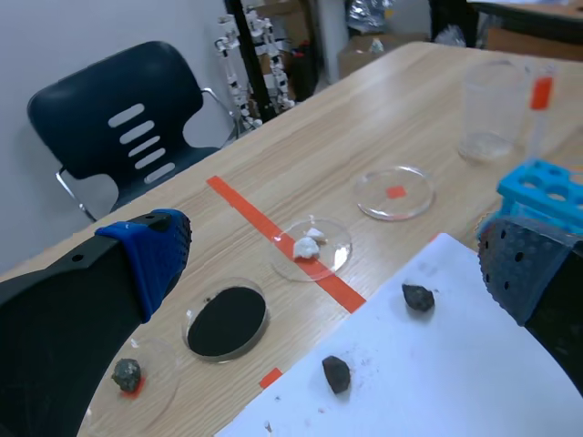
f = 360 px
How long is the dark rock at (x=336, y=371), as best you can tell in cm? Roughly 2.7 cm at its longest.
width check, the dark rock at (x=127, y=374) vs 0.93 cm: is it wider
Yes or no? Yes.
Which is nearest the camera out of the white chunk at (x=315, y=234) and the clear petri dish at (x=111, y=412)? The closer one is the clear petri dish.
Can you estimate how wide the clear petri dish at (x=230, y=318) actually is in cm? The clear petri dish at (x=230, y=318): about 8.8 cm.
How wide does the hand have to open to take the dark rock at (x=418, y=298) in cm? Somewhere near 2.5 cm.
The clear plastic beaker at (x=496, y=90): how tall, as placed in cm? It's 9.5 cm tall.
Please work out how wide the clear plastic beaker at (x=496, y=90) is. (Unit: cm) Probably around 6.4 cm.
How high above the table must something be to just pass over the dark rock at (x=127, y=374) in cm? Its top is 2.1 cm up.
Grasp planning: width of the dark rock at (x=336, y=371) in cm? Around 1.9 cm across.
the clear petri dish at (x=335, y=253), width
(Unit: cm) It's about 9.1 cm across.
